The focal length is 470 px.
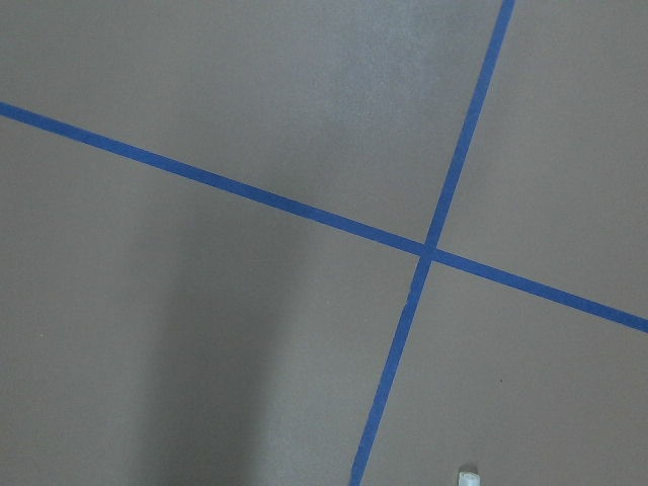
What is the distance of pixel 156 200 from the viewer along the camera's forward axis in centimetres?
36.7

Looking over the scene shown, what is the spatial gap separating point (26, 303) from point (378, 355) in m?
0.276

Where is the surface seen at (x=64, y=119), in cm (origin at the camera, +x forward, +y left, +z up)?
(36.8, 20.5, 9.6)

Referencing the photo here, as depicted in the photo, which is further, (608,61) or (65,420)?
(608,61)

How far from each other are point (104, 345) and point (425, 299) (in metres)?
0.253

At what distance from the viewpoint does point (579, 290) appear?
374 millimetres

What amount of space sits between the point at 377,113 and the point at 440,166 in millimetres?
66

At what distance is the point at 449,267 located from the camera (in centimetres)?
37.2

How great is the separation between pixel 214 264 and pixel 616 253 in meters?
0.322

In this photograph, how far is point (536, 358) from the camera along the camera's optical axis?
37.1cm

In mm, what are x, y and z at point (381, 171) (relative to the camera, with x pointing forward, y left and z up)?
(373, -45, 56)

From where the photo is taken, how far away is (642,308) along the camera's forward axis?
1.232 feet

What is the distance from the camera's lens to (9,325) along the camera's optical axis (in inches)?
14.18

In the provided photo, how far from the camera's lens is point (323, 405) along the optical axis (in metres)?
0.365

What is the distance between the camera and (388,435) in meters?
0.365

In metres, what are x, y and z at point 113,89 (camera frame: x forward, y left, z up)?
(0.369, 0.167, 0.120)

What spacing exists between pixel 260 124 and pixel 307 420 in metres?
0.237

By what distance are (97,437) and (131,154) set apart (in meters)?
0.221

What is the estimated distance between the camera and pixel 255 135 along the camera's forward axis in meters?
0.371
